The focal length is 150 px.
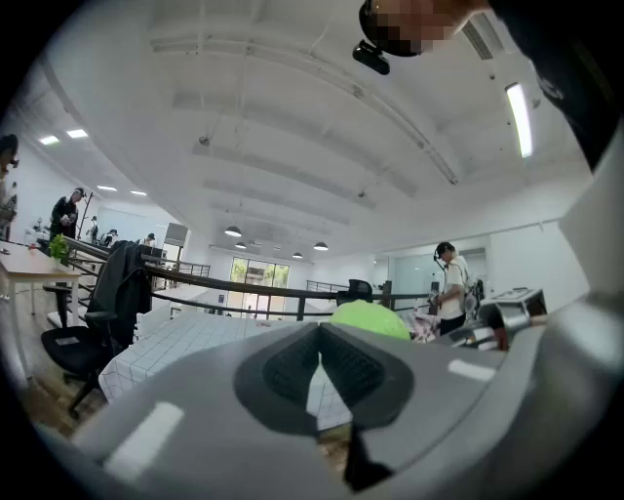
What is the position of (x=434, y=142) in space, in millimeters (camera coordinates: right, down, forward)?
(2024, -1823, 1718)

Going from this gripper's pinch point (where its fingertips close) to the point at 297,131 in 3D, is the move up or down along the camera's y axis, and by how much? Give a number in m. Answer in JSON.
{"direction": "up", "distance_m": 2.176}

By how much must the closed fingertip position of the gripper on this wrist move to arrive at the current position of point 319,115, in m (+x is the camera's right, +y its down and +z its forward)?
(0.082, -2.255, 1.799)

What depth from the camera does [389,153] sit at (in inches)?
97.09

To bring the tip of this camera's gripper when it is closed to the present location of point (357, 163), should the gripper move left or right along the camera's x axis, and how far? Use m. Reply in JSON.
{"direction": "right", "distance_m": 0.896}

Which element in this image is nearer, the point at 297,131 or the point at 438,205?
the point at 297,131

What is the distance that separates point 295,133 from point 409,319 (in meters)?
3.370

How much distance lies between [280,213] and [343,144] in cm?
324.9

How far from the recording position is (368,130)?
206.0cm

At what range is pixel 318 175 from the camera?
3451 mm

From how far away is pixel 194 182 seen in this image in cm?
341.2

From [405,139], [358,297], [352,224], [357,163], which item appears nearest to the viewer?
[358,297]

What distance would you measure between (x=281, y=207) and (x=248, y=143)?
238.9 cm

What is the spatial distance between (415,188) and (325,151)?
255.4cm

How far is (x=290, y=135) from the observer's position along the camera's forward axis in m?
2.335

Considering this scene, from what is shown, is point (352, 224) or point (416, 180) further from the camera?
point (352, 224)

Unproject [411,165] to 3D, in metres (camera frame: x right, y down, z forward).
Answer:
(2.120, -1.838, 2.579)

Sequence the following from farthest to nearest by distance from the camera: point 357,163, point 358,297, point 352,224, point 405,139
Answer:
point 352,224, point 357,163, point 405,139, point 358,297

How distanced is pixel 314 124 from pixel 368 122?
90.8cm

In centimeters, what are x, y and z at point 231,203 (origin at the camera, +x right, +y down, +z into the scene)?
(-281.4, -160.6, 454.0)

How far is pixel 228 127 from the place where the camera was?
80.16 inches

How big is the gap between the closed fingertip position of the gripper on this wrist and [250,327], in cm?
103.8

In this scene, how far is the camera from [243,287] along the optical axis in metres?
1.184

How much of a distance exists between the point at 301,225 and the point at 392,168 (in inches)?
144.10

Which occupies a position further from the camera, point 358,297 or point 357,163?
point 357,163

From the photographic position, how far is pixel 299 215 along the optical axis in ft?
16.866

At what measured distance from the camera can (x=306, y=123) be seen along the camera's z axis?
208.0 cm
